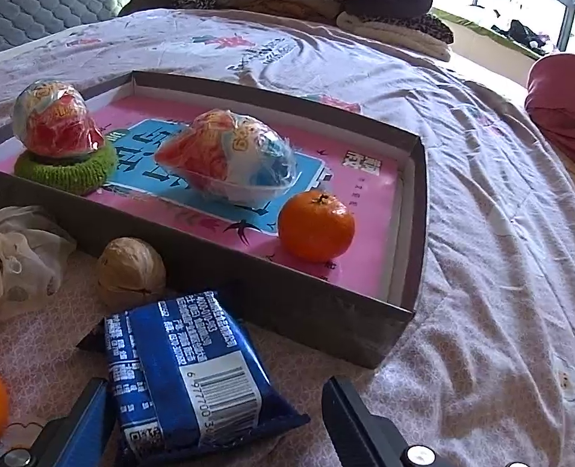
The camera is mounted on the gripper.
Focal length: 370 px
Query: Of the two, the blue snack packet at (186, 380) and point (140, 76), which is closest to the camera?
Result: the blue snack packet at (186, 380)
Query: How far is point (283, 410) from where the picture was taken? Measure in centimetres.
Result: 11.0 centimetres
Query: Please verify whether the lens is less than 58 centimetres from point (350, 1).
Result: no
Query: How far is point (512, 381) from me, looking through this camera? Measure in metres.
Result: 0.150 metres
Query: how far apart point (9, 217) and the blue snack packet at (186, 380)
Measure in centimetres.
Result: 12.3 centimetres
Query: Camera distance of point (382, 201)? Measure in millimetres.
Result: 252 millimetres
